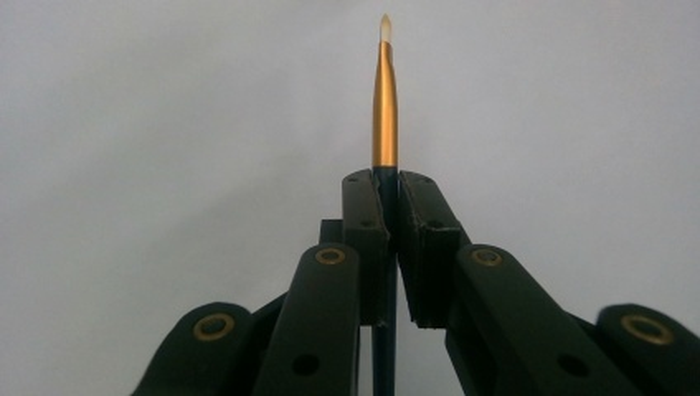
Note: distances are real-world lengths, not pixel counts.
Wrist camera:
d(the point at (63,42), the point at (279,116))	0.09 meters
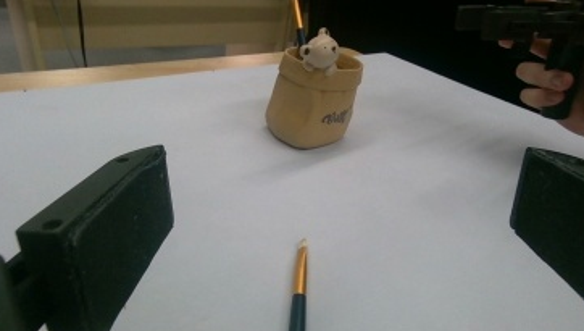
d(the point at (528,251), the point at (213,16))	1.71 meters
